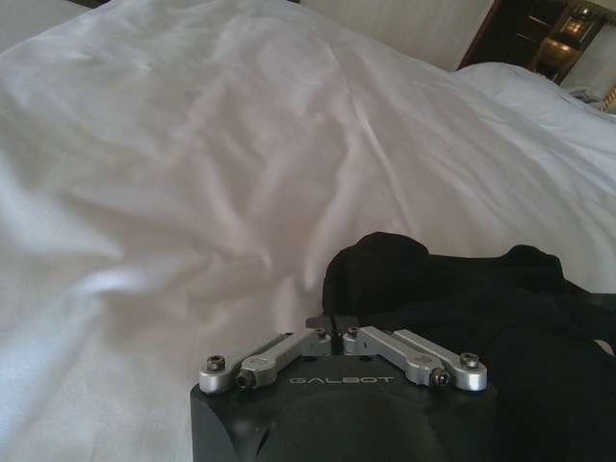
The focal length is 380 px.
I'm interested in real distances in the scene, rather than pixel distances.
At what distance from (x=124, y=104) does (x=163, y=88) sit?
2.69 inches

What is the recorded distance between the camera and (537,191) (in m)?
0.559

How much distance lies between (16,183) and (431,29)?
350.6 cm

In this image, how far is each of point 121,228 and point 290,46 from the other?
591mm

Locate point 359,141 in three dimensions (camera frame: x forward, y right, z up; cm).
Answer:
(45.2, 5.9, 11.4)

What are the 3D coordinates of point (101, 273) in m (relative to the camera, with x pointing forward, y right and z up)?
(0.189, -0.105, -0.019)

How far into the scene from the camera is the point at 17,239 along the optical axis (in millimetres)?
187

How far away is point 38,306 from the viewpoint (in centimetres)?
16.7

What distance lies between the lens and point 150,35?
1.738ft

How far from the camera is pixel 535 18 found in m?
2.869

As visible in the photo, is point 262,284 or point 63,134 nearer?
point 262,284

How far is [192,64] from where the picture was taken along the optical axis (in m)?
0.477

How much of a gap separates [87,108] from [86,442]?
0.867 feet

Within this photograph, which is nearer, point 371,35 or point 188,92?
point 188,92

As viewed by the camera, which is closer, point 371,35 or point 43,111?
point 43,111

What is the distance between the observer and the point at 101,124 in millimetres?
291

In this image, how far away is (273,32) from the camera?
2.429 feet

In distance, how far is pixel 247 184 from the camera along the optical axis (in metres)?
0.301

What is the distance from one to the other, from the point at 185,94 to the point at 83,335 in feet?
0.973

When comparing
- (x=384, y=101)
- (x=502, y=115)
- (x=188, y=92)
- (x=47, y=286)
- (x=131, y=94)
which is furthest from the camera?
(x=502, y=115)

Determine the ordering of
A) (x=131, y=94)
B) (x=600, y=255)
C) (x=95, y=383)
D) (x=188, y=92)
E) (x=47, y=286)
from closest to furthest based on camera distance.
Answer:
(x=95, y=383) → (x=47, y=286) → (x=131, y=94) → (x=188, y=92) → (x=600, y=255)

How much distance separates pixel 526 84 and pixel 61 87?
4.225ft

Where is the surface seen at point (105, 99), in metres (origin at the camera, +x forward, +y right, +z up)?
(0.324, -0.177, 0.118)
